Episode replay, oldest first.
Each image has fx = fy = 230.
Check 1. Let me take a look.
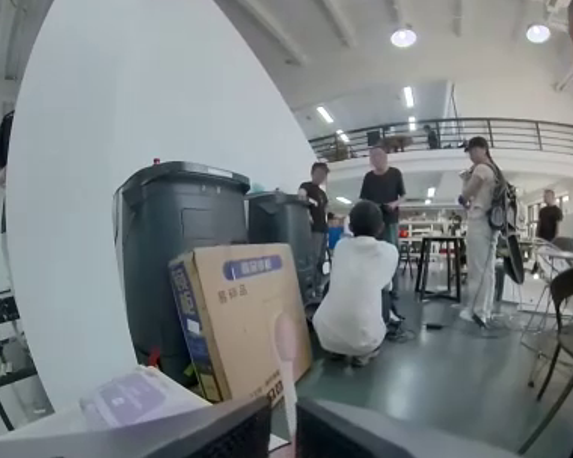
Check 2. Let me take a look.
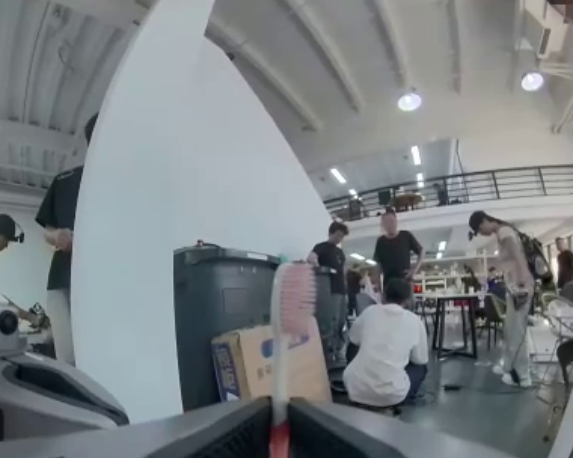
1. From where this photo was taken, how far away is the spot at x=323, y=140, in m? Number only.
6.4
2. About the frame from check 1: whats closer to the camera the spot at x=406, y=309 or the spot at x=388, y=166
spot at x=406, y=309
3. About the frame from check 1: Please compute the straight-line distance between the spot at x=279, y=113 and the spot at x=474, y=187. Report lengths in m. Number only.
2.3
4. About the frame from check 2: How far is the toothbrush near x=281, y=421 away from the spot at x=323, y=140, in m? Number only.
6.9
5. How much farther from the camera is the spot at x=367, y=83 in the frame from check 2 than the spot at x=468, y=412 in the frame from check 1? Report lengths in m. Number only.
4.6
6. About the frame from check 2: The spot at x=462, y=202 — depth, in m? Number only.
4.9
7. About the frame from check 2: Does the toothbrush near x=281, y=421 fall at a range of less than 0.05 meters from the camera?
No
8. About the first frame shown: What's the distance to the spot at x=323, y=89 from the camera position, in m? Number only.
5.6
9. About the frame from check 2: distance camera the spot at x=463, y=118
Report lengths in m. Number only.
4.9
